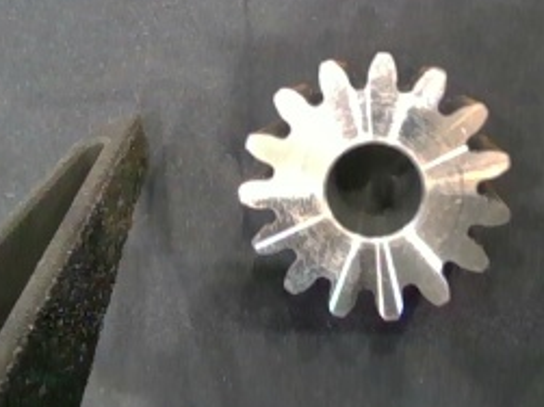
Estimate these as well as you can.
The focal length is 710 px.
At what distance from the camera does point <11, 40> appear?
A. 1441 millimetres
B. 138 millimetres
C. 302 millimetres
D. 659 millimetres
B. 138 millimetres
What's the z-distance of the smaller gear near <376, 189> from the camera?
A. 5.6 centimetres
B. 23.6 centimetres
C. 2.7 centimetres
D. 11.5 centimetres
D. 11.5 centimetres
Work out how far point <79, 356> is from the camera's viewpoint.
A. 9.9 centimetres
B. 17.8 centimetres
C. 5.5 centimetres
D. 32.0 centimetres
A. 9.9 centimetres
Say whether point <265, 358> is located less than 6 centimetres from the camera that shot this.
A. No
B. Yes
A. No
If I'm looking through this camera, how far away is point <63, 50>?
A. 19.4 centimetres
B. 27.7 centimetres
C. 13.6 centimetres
C. 13.6 centimetres
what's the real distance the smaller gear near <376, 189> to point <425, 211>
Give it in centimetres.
1.3 centimetres
